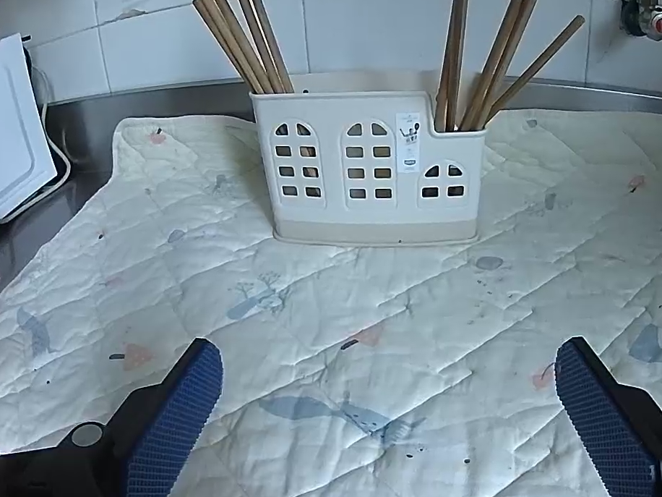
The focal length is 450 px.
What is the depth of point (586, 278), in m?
0.35
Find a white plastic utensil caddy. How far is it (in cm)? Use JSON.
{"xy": [356, 162], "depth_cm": 36.4}
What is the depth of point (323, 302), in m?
0.34
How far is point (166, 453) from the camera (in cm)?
7.7
